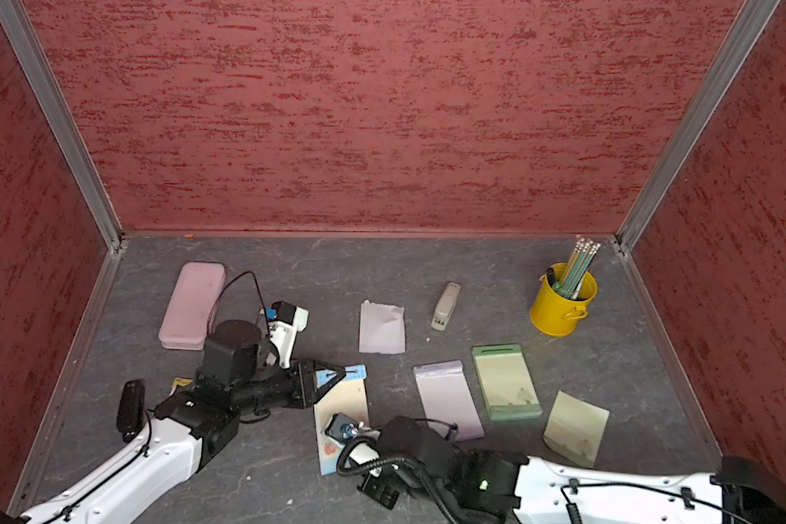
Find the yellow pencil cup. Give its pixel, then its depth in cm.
(554, 314), 101.8 cm
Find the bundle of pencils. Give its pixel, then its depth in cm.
(583, 251), 97.9 cm
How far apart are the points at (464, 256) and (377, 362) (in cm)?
34.6
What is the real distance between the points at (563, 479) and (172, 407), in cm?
42.7
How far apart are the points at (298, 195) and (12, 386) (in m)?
0.65
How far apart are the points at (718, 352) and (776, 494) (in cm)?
61.0
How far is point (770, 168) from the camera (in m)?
0.86
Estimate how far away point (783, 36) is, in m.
0.84
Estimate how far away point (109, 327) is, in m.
1.07
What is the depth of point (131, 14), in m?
0.88
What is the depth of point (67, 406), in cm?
98.8
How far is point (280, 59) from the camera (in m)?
0.94
